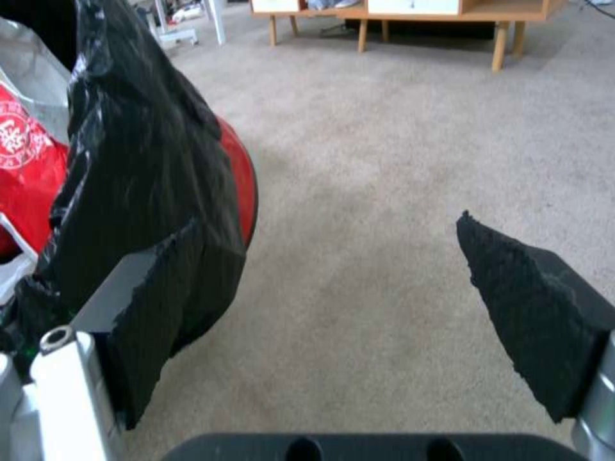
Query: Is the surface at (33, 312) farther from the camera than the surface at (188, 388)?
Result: No
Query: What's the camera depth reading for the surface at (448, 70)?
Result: 130 centimetres
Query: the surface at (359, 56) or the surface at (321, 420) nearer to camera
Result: The surface at (321, 420)
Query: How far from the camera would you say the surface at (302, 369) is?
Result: 53 centimetres
